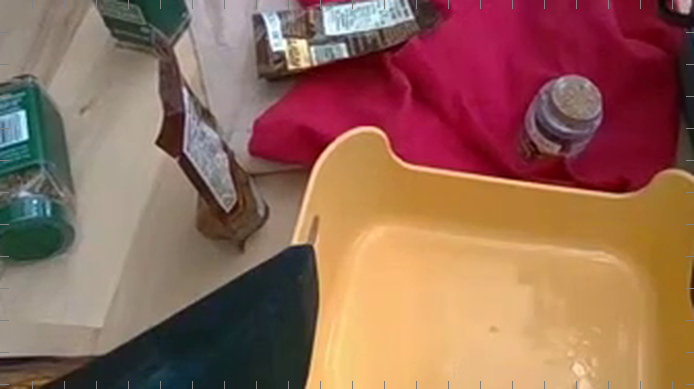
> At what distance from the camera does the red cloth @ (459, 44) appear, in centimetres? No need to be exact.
~46cm
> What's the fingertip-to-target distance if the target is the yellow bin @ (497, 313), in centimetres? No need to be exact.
~28cm
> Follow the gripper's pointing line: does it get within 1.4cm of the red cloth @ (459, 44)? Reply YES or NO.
NO
